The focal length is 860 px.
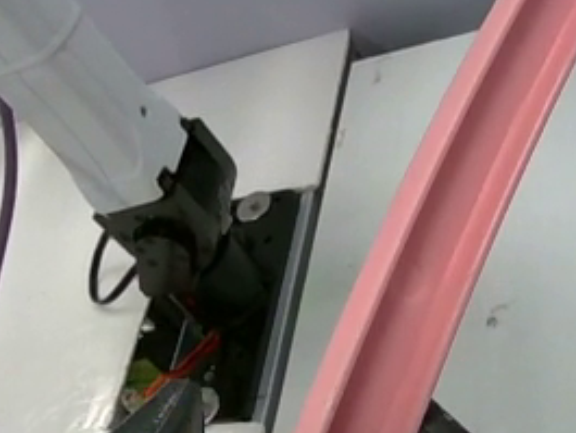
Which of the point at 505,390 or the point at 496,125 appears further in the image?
the point at 505,390

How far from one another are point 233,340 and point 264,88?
0.273 meters

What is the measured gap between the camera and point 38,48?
442 millimetres

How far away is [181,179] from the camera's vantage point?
0.517 meters

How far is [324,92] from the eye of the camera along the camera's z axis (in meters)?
0.737

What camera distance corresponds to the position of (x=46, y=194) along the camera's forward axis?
84.5 cm

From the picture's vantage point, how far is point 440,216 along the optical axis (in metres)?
0.116

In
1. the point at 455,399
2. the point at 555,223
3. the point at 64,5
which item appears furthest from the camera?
the point at 555,223

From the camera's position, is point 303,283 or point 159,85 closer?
point 303,283

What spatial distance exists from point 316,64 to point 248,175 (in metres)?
0.128

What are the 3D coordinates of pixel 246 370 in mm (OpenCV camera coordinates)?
(-28, 105, 576)

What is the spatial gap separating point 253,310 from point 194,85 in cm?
31.0

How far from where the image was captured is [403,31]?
76.8 cm

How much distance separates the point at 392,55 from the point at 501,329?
30.8 cm

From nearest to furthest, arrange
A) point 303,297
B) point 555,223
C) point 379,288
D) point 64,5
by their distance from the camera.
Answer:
point 379,288
point 64,5
point 555,223
point 303,297

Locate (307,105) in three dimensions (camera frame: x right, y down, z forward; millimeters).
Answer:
(17, -93, 737)

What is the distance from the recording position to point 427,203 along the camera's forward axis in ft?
0.382

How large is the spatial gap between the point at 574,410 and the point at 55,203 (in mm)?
543

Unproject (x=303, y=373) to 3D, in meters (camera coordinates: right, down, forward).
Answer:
(0.010, 0.103, 0.559)

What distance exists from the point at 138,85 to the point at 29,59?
7.1cm

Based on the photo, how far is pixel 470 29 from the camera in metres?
0.752

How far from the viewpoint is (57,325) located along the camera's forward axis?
27.75 inches

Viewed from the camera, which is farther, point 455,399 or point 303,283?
point 303,283
